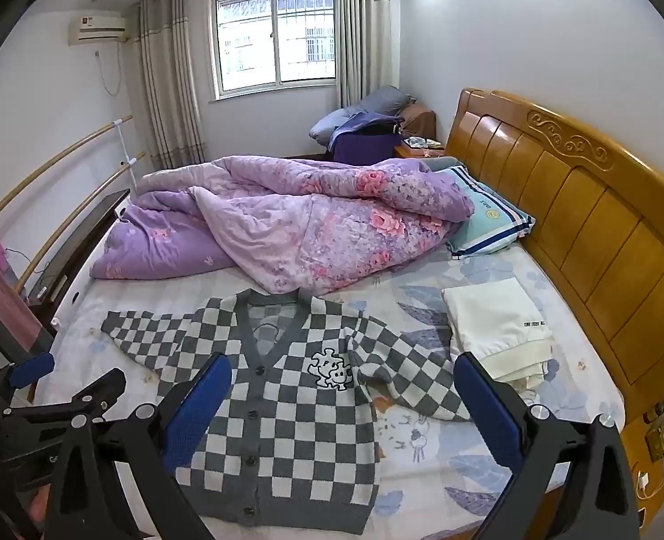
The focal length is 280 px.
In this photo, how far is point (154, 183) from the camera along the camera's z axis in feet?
4.22

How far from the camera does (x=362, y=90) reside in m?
2.54

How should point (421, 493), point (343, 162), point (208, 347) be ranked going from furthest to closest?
point (343, 162) → point (208, 347) → point (421, 493)

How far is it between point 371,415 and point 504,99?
144.7 centimetres

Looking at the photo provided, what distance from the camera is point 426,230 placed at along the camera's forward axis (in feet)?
2.97

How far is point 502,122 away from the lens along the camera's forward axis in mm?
1038

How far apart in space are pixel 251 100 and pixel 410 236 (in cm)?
266.3

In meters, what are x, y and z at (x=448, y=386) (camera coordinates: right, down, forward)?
(0.290, 0.288, 0.603)

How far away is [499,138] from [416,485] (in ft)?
4.71

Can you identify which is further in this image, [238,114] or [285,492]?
[238,114]

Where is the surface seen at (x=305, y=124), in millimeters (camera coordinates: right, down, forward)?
(-300, -1625, 2784)

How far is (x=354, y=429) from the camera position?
0.54 m

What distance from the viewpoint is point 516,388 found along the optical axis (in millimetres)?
563

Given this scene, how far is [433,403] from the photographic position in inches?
22.61

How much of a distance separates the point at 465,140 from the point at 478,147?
0.509 ft

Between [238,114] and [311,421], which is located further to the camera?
[238,114]

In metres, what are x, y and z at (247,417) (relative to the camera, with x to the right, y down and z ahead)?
(-0.201, 0.345, 0.566)

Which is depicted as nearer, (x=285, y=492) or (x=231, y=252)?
(x=285, y=492)

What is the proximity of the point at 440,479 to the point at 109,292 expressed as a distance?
1329 millimetres

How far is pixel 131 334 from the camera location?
2.463ft

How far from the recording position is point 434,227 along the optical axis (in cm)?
91.6

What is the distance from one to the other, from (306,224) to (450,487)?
2.928 feet

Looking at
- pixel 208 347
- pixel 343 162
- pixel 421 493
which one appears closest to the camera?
pixel 421 493
